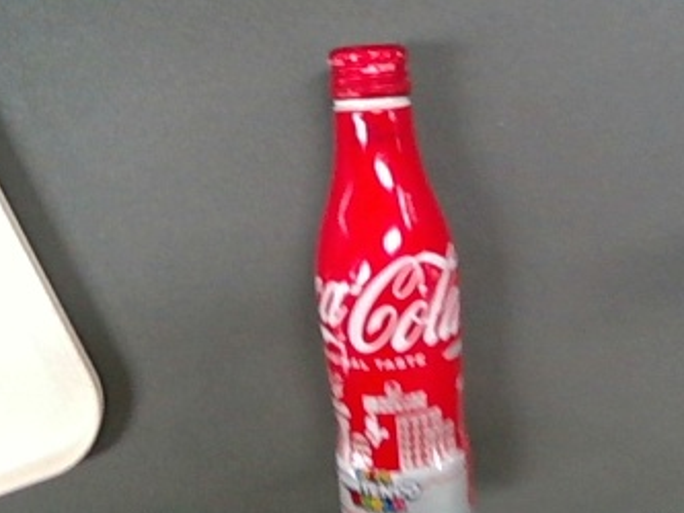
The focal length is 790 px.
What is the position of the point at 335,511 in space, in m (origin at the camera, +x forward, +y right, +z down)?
(0.346, -0.002, 0.111)

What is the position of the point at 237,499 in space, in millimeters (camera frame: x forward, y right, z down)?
(349, -44, 105)

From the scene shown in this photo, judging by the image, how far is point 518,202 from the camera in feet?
1.003

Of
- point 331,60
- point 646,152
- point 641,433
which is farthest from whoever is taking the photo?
point 641,433

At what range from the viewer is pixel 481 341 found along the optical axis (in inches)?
12.64

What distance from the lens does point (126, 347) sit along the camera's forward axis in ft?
1.105

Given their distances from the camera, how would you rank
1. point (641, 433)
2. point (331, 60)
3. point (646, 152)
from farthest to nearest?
point (641, 433)
point (646, 152)
point (331, 60)

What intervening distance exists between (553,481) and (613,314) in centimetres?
7.9

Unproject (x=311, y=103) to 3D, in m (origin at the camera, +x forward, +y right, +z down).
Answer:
(0.306, -0.011, -0.058)

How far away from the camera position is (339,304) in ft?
0.902

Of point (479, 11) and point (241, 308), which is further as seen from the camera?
point (241, 308)

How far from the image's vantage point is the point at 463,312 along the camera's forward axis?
1.047ft

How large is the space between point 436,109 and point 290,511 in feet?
0.601

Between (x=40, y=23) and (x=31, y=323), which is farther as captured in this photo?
(x=31, y=323)

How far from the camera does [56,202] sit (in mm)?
325

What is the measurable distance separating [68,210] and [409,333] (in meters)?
0.146

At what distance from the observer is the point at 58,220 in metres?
0.326

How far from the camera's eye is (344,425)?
11.52 inches

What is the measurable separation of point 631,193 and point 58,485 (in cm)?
27.0

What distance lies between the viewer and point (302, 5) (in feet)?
0.975

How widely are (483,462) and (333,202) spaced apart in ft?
0.448

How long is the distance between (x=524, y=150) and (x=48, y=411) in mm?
222

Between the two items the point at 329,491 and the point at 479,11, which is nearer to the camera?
the point at 479,11
